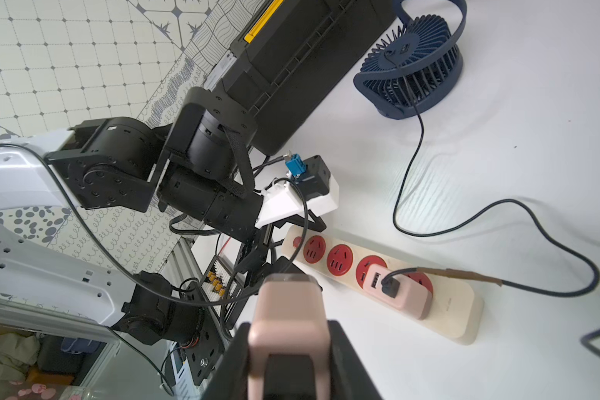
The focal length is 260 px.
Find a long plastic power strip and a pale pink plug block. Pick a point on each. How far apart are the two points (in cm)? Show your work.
Long plastic power strip: pixel (342, 260), depth ≈ 31.8 cm
Pale pink plug block: pixel (411, 301), depth ≈ 22.5 cm
Difference across the image ≈ 4.1 cm
Depth difference = 31.8 - 22.5 = 9.3 cm
Distance = √(difference across the image² + depth difference²) = √(4.1² + 9.3²) = 10.2 cm
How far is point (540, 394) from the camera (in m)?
0.188
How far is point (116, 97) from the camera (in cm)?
61.1
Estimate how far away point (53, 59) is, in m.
0.539
